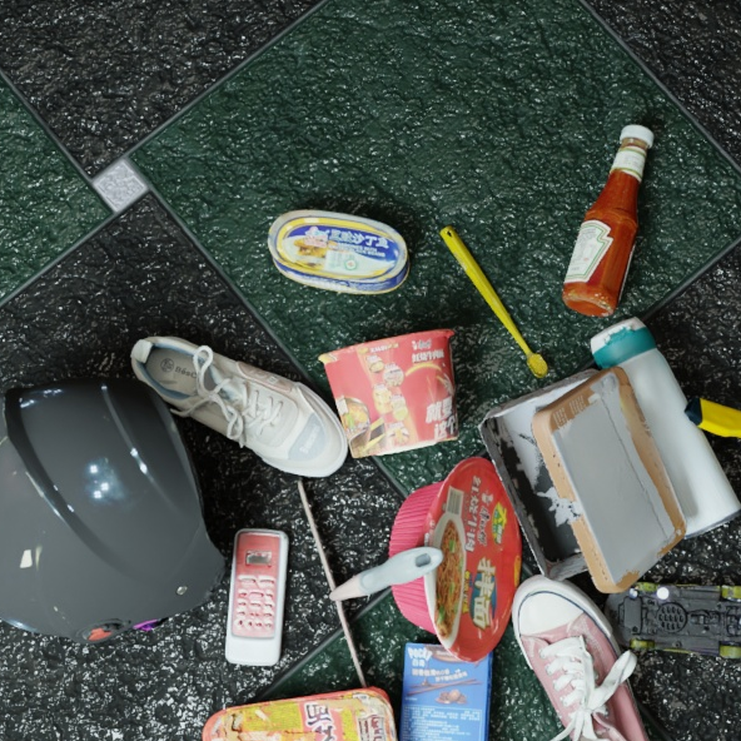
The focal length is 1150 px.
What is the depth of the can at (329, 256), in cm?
120.2
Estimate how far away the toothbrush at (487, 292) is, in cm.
120.5
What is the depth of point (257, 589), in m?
1.150
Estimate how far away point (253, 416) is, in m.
1.115
